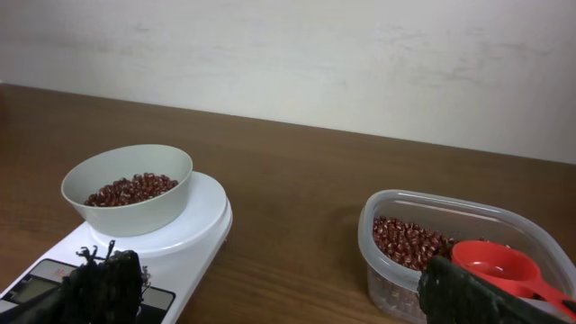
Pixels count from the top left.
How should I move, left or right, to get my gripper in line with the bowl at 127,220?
Left.

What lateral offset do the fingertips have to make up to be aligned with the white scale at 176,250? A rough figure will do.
11 centimetres left.

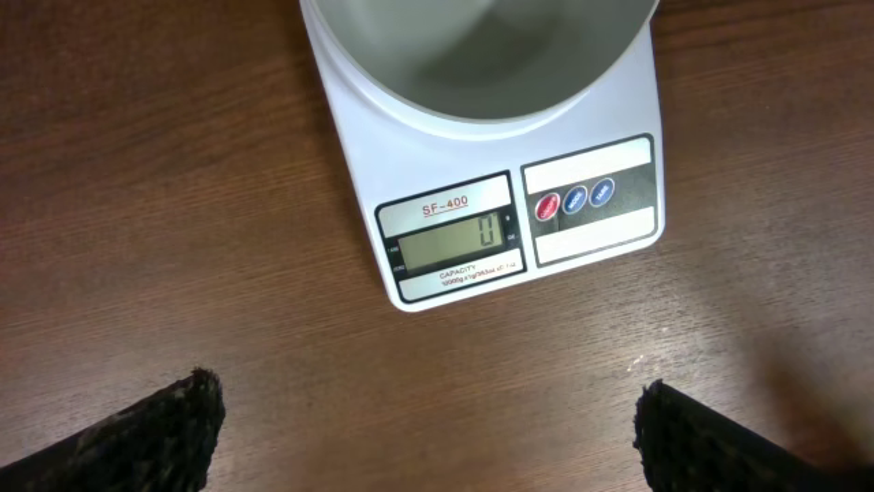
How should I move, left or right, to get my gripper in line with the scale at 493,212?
Right.

